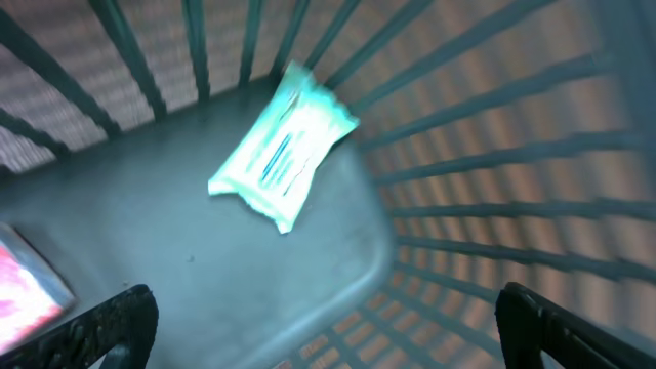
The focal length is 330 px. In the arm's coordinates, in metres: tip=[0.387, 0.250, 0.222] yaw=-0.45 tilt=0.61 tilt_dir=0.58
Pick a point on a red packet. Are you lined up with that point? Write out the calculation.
Red packet: at (25, 282)
Going straight down, the gripper lands at: (248, 235)
Offset right in the picture ≈ -0.144 m
Offset up in the picture ≈ -0.024 m
Picture right, in the arm's axes = (cos(yaw), sin(yaw)) = (cos(-0.45), sin(-0.45)) = (0.900, -0.435)
Picture up, in the arm's axes = (-sin(yaw), cos(yaw)) = (0.435, 0.900)
Move = offset right × picture right + offset up × picture up = -0.144 × (0.900, -0.435) + (-0.024) × (0.435, 0.900) = (-0.140, 0.041) m
Target = tip + move = (0.387, 0.250) + (-0.140, 0.041) = (0.247, 0.291) m
Length of the move = √((-0.140)² + 0.041²) = 0.146 m
Lined up (within 0.02 m)? 0.146 ≥ 0.02, so no
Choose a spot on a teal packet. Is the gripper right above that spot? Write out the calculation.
Teal packet: at (284, 146)
Going straight down, the gripper lands at: (248, 235)
Offset right in the picture ≈ 0.023 m
Offset up in the picture ≈ 0.076 m
Picture right, in the arm's axes = (cos(yaw), sin(yaw)) = (cos(-0.45), sin(-0.45)) = (0.900, -0.435)
Picture up, in the arm's axes = (-sin(yaw), cos(yaw)) = (0.435, 0.900)
Move = offset right × picture right + offset up × picture up = 0.023 × (0.900, -0.435) + 0.076 × (0.435, 0.900) = (0.054, 0.058) m
Target = tip + move = (0.387, 0.250) + (0.054, 0.058) = (0.441, 0.308) m
Length of the move = √(0.054² + 0.058²) = 0.079 m
Lined up (within 0.02 m)? 0.079 ≥ 0.02, so no
